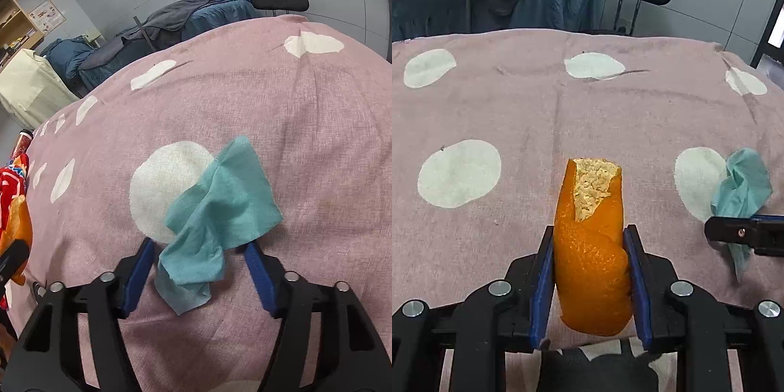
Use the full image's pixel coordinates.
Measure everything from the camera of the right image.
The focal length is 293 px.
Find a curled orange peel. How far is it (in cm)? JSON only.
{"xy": [591, 258], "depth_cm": 9.6}
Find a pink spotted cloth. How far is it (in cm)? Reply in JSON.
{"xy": [449, 89], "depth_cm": 27.6}
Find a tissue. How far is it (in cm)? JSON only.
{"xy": [743, 183], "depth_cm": 22.4}
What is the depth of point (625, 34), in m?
1.193
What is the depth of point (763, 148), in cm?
26.1
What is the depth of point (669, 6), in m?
1.131
